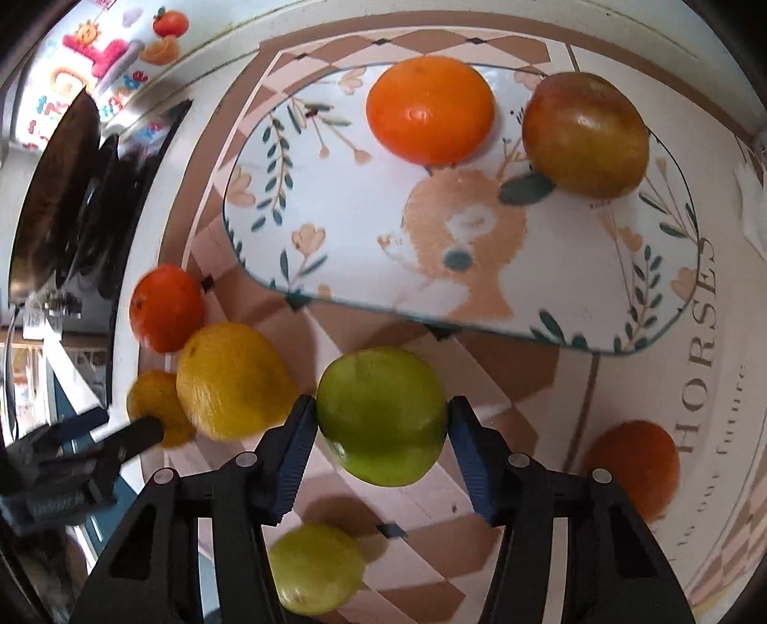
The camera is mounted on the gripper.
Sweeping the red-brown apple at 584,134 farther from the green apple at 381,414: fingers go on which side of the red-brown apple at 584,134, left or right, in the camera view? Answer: left
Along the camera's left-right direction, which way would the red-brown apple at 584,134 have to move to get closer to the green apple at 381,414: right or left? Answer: left
